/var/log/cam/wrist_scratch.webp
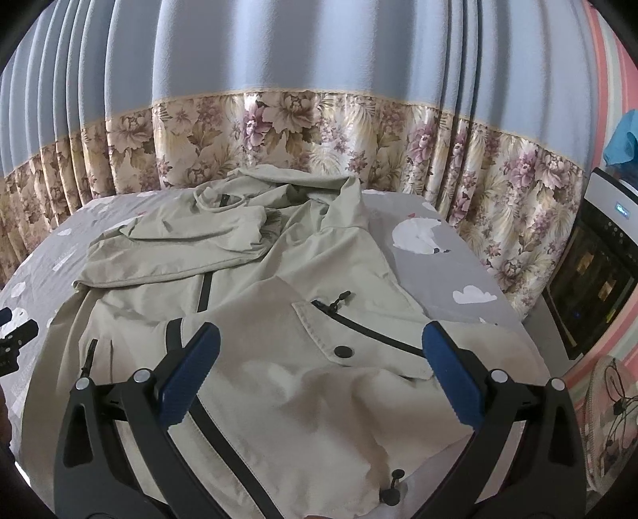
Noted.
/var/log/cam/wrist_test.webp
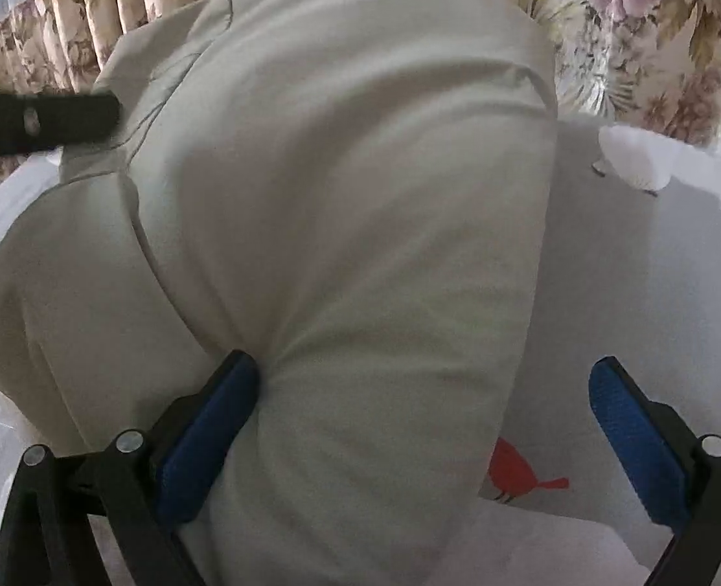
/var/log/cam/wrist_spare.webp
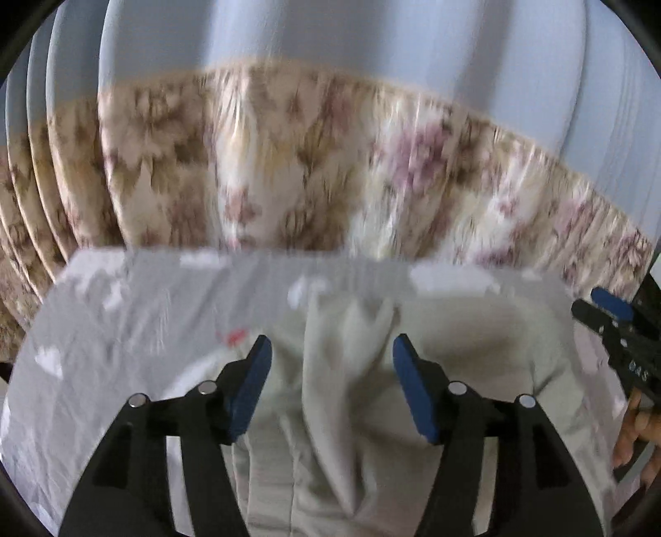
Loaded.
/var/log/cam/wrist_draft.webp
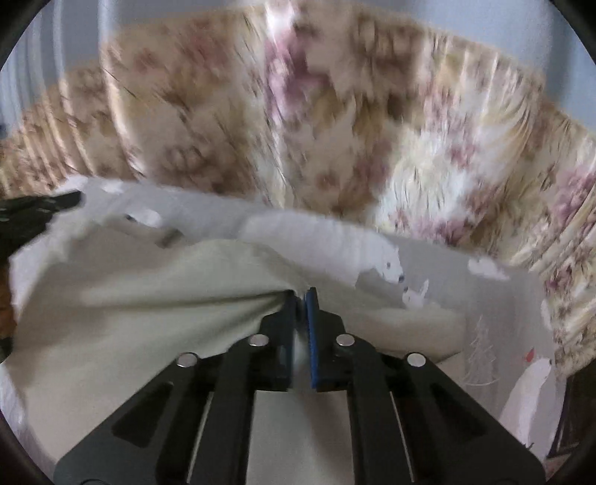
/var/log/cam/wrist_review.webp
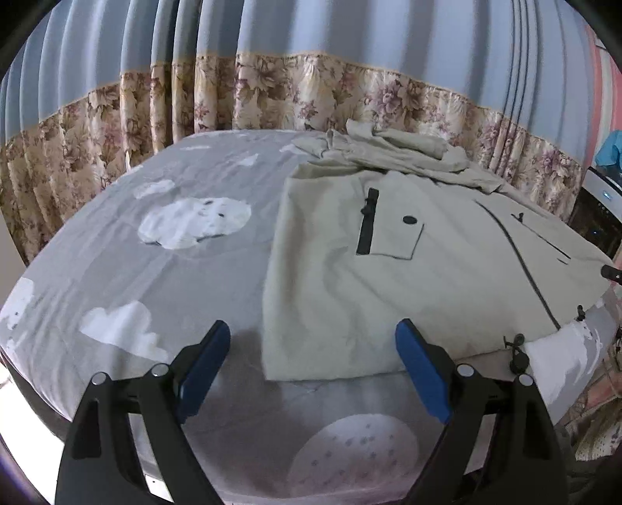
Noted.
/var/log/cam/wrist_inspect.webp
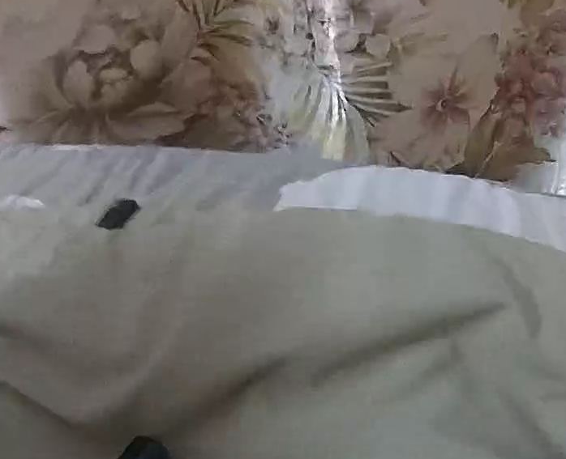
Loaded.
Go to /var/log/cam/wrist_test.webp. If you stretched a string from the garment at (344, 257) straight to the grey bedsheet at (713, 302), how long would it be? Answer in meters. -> ~0.186m
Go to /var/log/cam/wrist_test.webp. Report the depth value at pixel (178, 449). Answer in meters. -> ~0.074m
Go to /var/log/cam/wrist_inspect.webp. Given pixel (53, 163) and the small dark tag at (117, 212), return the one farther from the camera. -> pixel (53, 163)
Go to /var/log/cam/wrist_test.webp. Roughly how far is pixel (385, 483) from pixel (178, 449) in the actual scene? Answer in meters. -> ~0.048m
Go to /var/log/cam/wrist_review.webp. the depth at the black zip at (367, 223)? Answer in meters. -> ~0.210m
